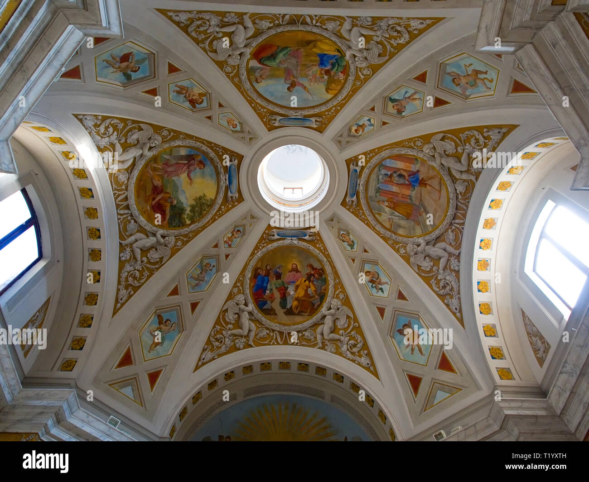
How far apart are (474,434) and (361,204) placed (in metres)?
6.72

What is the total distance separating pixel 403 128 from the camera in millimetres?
12812

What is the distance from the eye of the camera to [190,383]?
558 inches

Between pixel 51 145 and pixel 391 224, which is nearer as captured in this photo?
pixel 51 145

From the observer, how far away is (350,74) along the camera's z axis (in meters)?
12.0

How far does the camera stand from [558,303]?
10508 millimetres

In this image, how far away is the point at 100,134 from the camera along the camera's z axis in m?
11.7

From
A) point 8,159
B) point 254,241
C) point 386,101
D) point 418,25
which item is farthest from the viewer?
point 254,241

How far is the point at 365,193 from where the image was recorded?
1434 centimetres

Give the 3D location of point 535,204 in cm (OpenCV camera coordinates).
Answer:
(561, -84, 1151)

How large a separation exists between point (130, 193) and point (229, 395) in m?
6.80

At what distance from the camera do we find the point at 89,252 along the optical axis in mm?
12523

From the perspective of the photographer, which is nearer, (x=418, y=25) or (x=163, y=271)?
(x=418, y=25)

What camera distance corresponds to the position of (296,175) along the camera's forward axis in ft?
55.3

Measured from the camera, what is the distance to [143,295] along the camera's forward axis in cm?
1376

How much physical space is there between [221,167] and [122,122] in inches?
119

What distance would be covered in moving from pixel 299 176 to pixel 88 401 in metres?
9.34

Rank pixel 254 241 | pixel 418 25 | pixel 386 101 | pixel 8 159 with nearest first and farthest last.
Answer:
pixel 8 159
pixel 418 25
pixel 386 101
pixel 254 241

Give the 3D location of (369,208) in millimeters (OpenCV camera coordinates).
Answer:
(2207, -941, 14461)

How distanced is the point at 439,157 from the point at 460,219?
174 centimetres

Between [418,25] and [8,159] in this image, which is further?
[418,25]

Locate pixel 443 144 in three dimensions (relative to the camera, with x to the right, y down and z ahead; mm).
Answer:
(3811, -2483, 12656)

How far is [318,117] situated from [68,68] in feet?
20.3
